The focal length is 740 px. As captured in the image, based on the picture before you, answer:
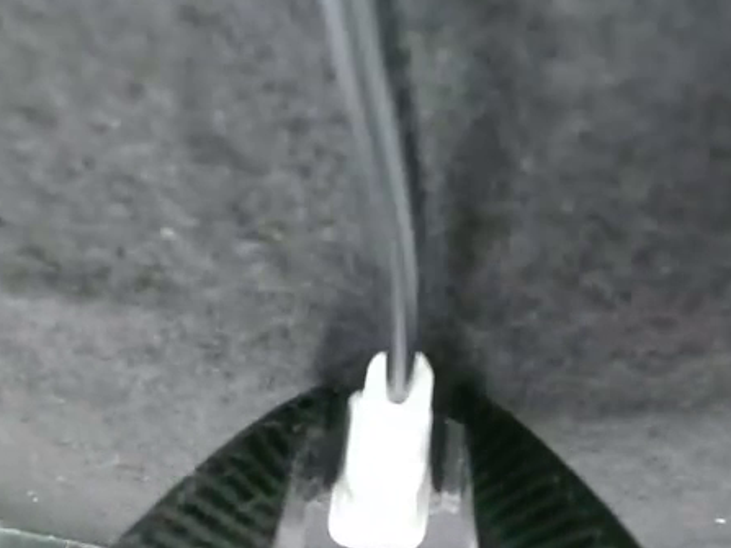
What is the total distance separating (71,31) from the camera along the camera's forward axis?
65mm

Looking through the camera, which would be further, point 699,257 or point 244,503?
point 244,503

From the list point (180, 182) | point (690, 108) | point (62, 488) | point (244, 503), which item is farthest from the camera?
point (62, 488)

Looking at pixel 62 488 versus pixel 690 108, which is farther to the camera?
pixel 62 488

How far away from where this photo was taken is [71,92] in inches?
2.83

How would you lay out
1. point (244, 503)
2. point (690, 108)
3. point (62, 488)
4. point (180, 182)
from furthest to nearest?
1. point (62, 488)
2. point (244, 503)
3. point (180, 182)
4. point (690, 108)

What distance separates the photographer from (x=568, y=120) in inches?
2.42

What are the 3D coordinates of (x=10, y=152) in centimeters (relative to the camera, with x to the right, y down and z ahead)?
(-3.7, -1.3, 8.2)

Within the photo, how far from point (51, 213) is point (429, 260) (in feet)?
0.15

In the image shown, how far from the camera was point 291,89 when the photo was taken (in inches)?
2.56

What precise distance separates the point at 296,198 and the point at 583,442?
0.07m

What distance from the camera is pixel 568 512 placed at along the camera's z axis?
0.312 feet

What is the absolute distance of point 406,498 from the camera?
118 millimetres

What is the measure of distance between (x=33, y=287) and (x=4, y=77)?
0.04 m

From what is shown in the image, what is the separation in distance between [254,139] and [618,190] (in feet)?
0.11

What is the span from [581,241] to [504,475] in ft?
0.14

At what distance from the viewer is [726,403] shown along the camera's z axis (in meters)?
0.10

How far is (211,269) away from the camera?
94mm

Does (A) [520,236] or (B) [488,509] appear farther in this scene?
(B) [488,509]

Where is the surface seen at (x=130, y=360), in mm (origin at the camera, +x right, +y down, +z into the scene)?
(-39, 14, 126)

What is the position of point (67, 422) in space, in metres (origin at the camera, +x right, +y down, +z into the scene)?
(-0.064, 0.032, 0.163)

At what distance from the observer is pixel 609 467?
0.13m
